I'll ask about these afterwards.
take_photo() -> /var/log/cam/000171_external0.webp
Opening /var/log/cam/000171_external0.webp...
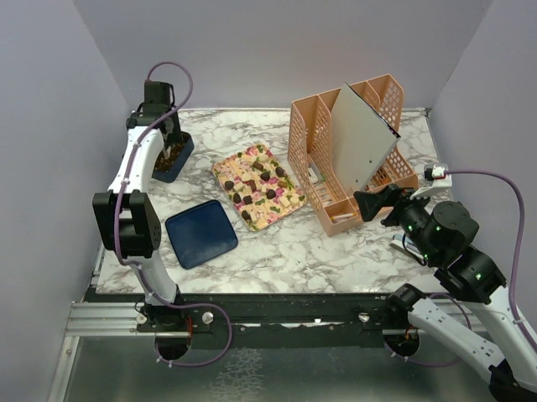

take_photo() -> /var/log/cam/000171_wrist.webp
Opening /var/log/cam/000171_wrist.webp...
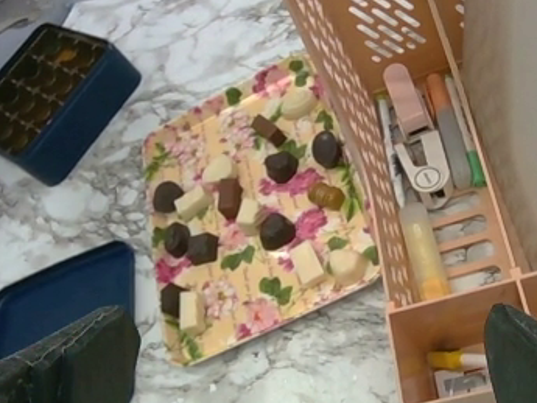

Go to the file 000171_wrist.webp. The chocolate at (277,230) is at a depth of 0.541 metres.
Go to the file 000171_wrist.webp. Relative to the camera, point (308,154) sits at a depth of 0.592 metres.
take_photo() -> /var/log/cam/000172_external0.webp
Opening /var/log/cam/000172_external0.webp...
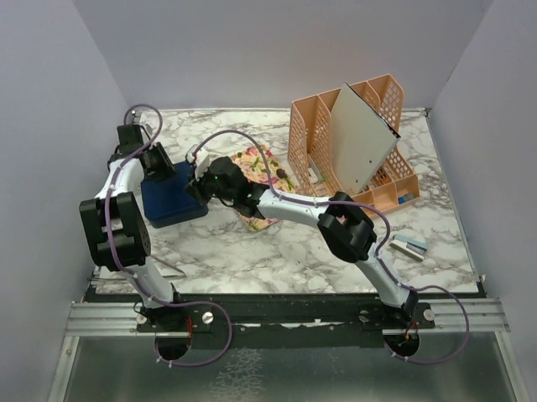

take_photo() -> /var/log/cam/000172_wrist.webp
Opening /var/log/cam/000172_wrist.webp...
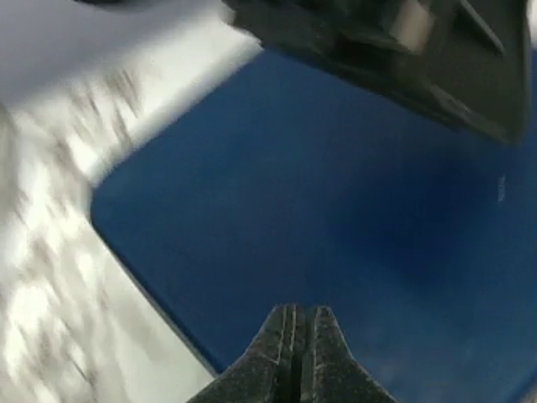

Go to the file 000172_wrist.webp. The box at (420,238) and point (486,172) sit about 0.036 metres from each other.
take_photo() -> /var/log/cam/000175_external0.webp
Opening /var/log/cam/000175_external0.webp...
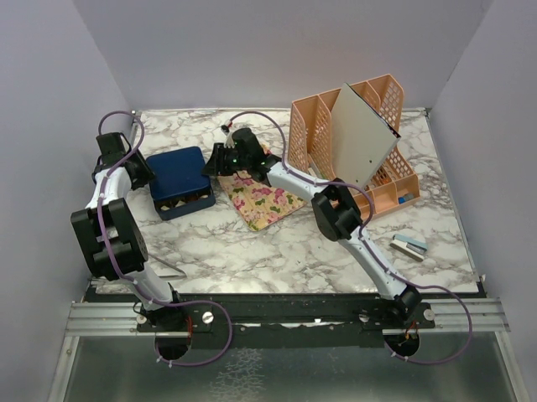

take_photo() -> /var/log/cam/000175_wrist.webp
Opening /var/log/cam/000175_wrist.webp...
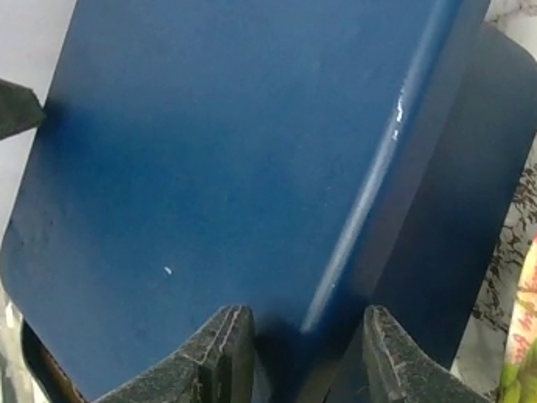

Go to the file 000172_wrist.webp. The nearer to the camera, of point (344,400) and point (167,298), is point (344,400).
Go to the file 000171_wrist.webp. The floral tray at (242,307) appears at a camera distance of 0.537 metres.
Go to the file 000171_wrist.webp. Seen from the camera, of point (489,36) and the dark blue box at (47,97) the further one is the dark blue box at (47,97).
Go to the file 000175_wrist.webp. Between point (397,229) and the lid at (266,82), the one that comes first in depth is point (397,229).
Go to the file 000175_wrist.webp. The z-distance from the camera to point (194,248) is 0.176 metres.
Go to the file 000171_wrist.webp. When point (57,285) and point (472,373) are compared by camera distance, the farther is point (57,285).
